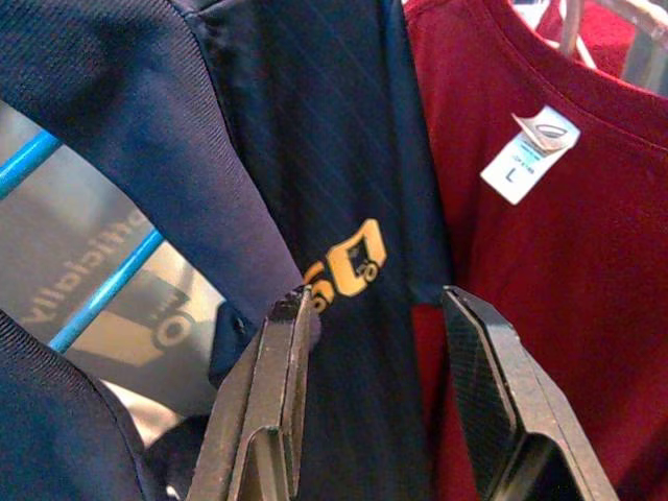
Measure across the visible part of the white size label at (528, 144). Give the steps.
Actual size ≈ 5.6 cm
Edges: (491, 185), (558, 114)
Size in pixels = √((558 − 491)² + (185 − 114)²) = 98 px
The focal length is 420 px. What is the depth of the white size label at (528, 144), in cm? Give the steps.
Depth = focal length × actual size / size in pixels = 420 × 5.6 / 98 = 24.0 cm
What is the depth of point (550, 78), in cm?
23.0
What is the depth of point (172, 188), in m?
0.124
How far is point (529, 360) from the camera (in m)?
0.081
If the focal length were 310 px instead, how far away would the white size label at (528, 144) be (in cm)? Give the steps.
Depth = focal length × actual size / size in pixels = 310 × 5.6 / 98 = 17.7 cm
